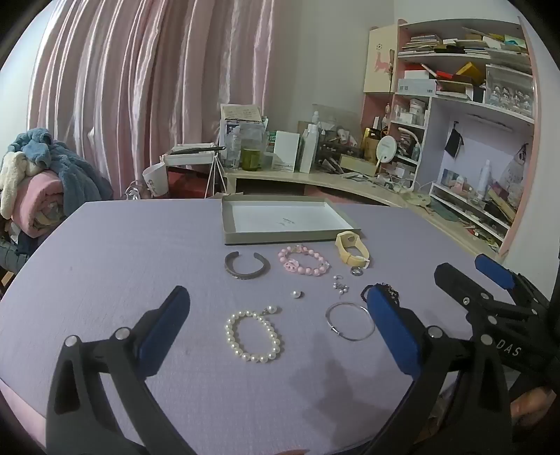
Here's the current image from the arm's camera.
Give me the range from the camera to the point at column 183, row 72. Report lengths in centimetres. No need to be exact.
82 centimetres.
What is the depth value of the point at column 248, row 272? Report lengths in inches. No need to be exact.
13 inches.
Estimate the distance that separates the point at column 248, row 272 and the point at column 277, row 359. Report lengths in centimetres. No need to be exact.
16 centimetres.
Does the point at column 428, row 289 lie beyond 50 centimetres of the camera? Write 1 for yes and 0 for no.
0
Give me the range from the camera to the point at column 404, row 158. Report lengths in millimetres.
1020 millimetres.
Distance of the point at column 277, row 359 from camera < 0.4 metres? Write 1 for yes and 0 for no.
1
